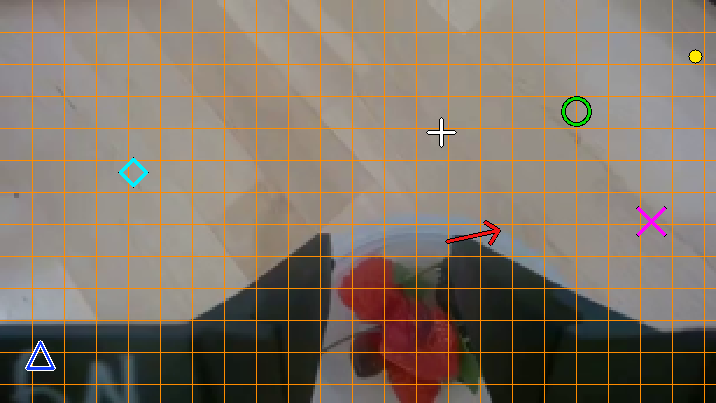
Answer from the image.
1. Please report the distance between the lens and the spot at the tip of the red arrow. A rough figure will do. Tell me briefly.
About 0.19 m.
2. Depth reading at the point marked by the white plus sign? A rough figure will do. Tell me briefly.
The depth is 0.20 m.
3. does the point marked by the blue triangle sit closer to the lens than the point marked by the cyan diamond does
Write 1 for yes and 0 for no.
1
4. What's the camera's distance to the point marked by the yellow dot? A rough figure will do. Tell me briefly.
Close to 0.19 m.
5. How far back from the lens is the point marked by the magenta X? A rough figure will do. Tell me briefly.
0.18 m, roughly.
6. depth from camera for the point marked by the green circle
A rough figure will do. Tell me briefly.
Maybe 0.19 m.
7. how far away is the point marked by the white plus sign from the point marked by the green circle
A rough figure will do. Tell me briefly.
~0.07 m
